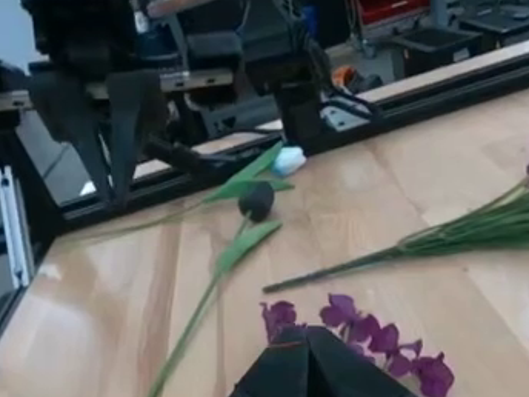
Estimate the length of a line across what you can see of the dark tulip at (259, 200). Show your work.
Actual size ≈ 4.1 cm
Endpoints: (245, 215), (272, 188)
Size in pixels = √((272 − 245)² + (215 − 188)²) = 38 px
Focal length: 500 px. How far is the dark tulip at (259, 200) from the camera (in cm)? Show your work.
Depth = focal length × actual size / size in pixels = 500 × 4.1 / 38 = 53.9 cm
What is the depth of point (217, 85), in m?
0.329
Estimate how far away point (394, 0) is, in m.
3.808
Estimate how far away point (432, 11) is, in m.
2.922
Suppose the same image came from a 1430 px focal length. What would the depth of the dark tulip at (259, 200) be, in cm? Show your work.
Depth = focal length × actual size / size in pixels = 1430 × 4.1 / 38 = 154.3 cm
